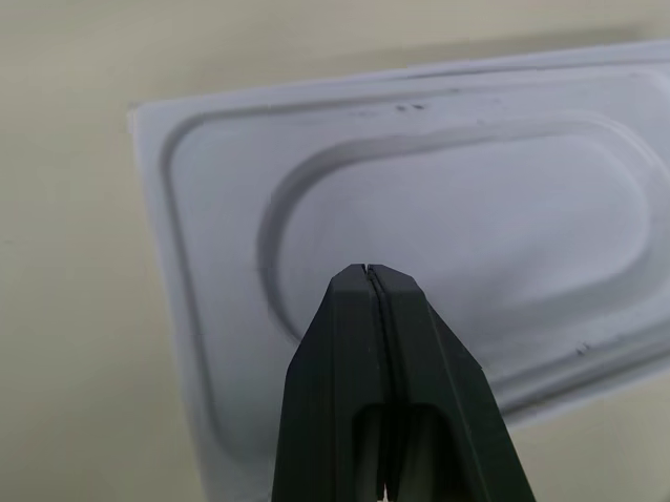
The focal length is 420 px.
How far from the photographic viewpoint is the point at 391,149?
0.374 feet

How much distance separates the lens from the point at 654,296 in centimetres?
12.0

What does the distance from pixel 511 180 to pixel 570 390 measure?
0.059 metres

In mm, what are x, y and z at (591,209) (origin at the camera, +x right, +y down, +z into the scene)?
(78, -13, 126)

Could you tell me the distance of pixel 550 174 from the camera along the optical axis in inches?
4.93

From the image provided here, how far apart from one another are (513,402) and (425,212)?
0.170 ft

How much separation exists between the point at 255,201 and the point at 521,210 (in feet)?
0.246

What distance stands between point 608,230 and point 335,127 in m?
0.088

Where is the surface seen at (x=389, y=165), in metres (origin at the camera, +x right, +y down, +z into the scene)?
(0.015, -0.023, 0.113)

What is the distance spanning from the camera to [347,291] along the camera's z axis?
0.077m

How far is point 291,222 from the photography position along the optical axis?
4.02 inches

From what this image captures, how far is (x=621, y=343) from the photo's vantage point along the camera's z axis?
11.2 cm

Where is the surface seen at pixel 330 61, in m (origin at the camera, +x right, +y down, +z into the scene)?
(-0.001, -0.058, 0.126)

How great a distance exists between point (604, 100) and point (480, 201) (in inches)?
2.51

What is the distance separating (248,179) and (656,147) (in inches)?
5.24

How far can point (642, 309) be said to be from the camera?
4.62 inches

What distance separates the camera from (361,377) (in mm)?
60

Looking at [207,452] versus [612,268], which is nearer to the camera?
[207,452]

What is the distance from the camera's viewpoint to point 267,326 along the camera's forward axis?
92 millimetres
